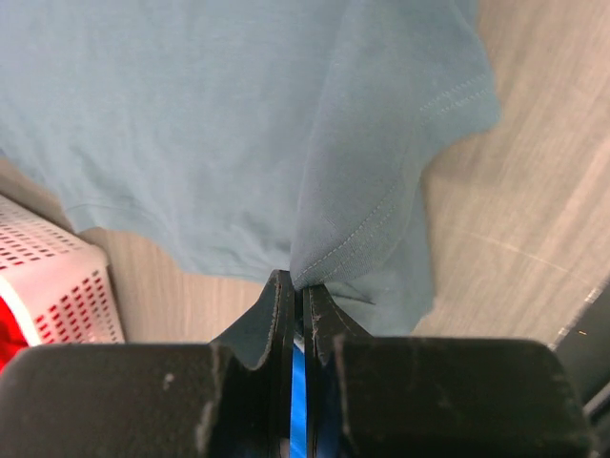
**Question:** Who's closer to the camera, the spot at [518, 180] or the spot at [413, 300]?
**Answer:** the spot at [518, 180]

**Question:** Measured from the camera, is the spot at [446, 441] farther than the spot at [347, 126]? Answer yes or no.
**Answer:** no

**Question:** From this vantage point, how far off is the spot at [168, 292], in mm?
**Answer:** roughly 377 mm

